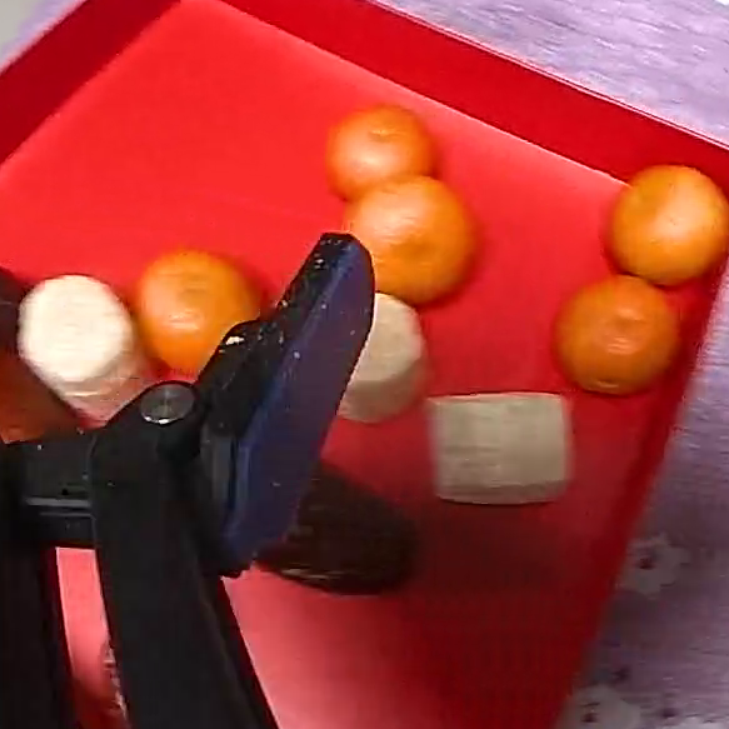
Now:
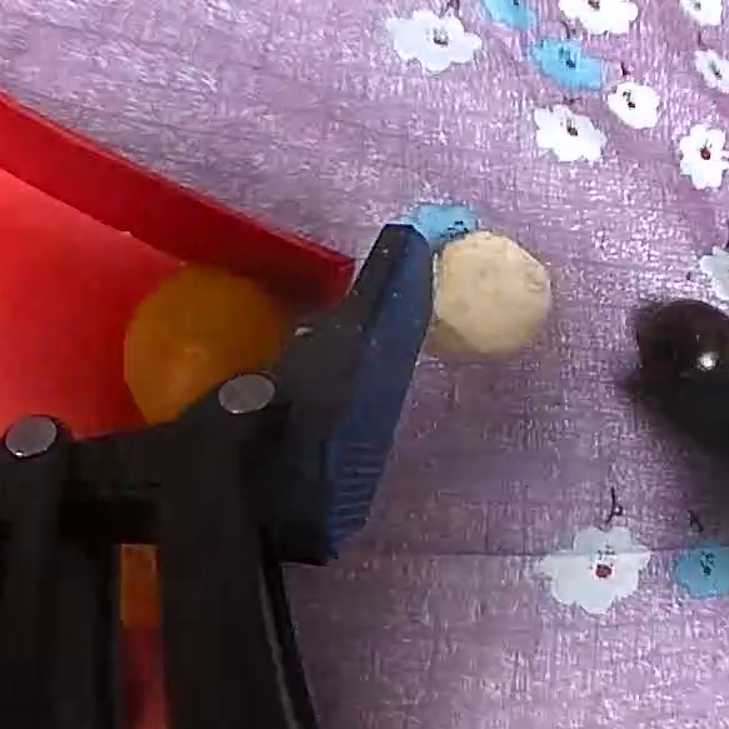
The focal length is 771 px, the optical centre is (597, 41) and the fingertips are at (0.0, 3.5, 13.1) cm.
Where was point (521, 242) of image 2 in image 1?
out of view
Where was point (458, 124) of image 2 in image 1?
out of view
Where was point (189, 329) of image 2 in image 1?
[668, 201]
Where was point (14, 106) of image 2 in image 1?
[547, 75]
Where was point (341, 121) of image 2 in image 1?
out of view
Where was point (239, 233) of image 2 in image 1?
[702, 148]
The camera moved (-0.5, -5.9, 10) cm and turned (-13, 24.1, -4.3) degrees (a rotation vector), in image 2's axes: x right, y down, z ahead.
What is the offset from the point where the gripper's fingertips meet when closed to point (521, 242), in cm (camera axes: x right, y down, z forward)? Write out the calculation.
Same point in image 1: out of view, so can't triangulate
Depth by eye ~ 19.3 cm
Right of the camera ~ -1.9 cm
Down from the camera ~ 5.2 cm
From the fingertips = (right, down, depth) - fingertips = (-1.9, 5.2, 19.3) - (0.0, 3.5, 13.1) = (-1.9, 1.7, 6.2) cm
Would closing now pinch that exact spot? no
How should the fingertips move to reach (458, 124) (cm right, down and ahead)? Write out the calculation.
Same point in image 1: out of view, so can't triangulate
Depth by eye ~ 20.3 cm
Right of the camera = (x - centre x) * depth / focal length = (458 - 597) * 20.3 / 771 = -3.7 cm
Down from the camera = (y - centre y) * depth / focal length = (124 - 41) * 20.3 / 771 = 2.2 cm
From the fingertips = (right, down, depth) - fingertips = (-3.7, 2.2, 20.3) - (0.0, 3.5, 13.1) = (-3.7, -1.3, 7.2) cm
Would closing now pinch that exact spot? no
